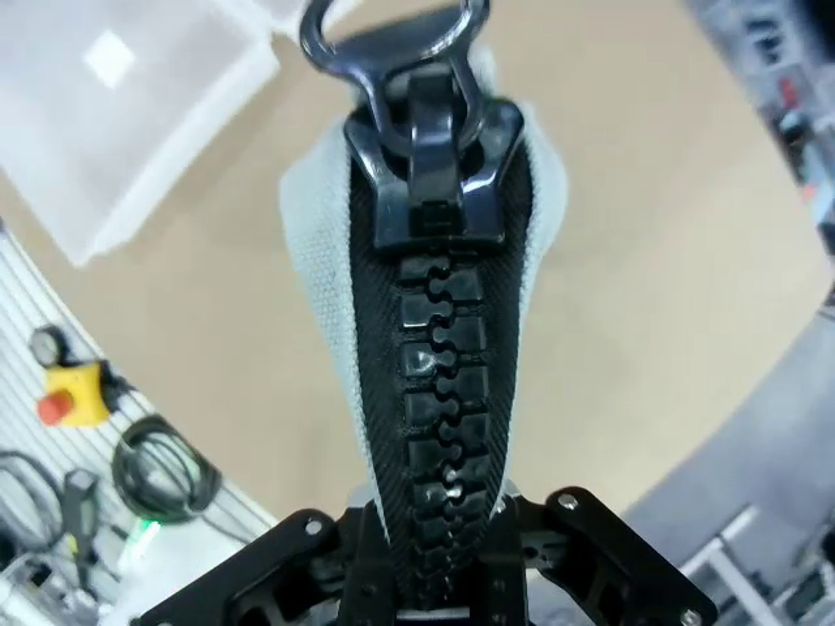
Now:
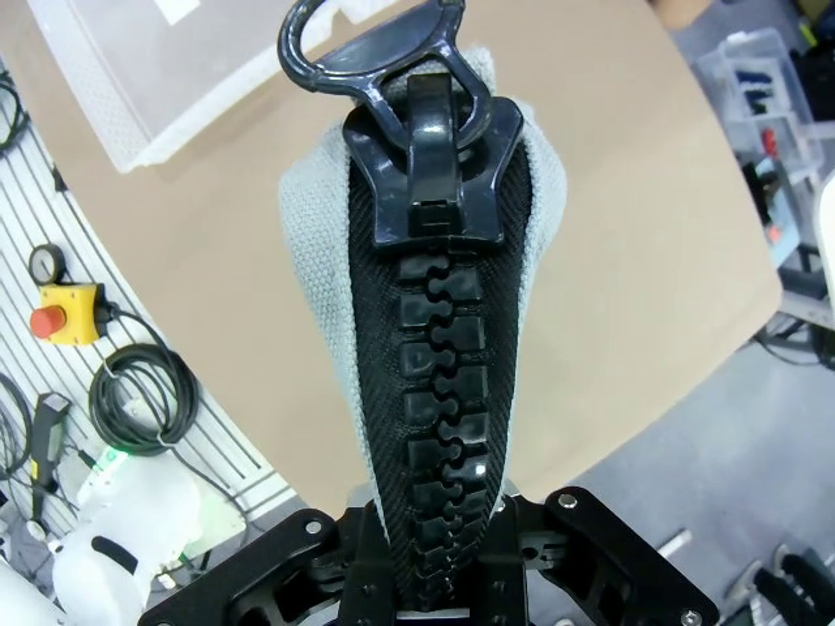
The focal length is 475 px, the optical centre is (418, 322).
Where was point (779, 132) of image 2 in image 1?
[795, 80]
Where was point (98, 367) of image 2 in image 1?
[116, 442]
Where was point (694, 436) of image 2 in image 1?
[751, 409]
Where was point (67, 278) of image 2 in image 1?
[71, 357]
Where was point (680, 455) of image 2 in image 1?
[738, 431]
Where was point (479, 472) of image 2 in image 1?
moved
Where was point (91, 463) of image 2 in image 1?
[124, 536]
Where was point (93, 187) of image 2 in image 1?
[65, 273]
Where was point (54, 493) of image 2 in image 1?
[95, 564]
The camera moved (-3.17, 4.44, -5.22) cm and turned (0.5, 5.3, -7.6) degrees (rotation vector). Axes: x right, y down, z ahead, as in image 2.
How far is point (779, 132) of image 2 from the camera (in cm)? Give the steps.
Same point in image 1: (795, 80)
Lens distortion: too large to triangulate
Depth by eye ≈ 126.6 cm
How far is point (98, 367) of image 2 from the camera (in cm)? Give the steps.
Same point in image 1: (116, 442)
Lens distortion: too large to triangulate
Depth by eye ≈ 54.0 cm
